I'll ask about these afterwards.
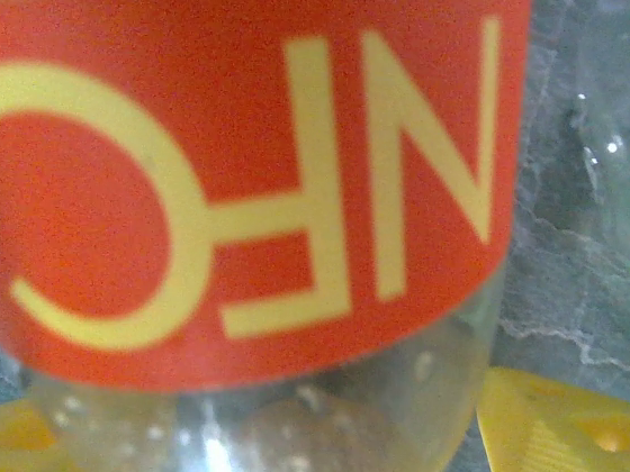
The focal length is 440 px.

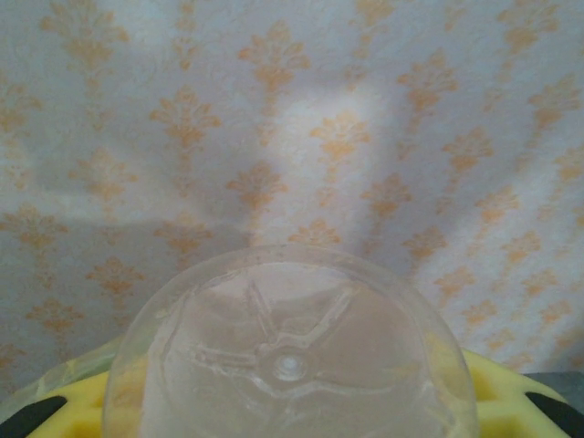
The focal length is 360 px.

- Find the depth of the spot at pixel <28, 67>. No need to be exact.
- 271 mm.
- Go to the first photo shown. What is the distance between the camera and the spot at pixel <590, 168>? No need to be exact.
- 81 mm.
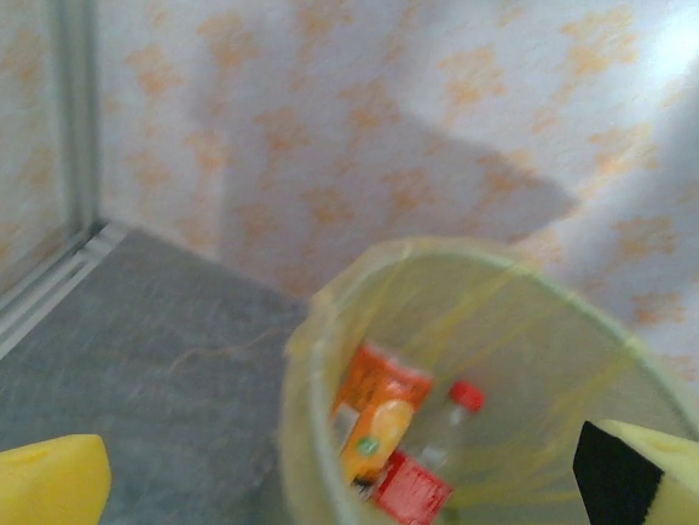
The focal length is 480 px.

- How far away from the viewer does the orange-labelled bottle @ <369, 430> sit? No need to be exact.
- 343 mm.
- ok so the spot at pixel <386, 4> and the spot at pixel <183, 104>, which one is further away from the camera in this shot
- The spot at pixel <183, 104>.
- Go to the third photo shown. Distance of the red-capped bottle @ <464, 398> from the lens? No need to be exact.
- 415 mm.
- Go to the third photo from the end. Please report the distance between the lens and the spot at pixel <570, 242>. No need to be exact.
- 86 mm.
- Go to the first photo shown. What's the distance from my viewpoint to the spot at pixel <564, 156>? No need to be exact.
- 80 mm.
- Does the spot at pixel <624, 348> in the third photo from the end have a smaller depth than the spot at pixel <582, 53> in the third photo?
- Yes.
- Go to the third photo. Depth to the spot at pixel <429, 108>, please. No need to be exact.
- 429 mm.
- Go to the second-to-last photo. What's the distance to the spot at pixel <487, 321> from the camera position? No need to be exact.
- 551 mm.
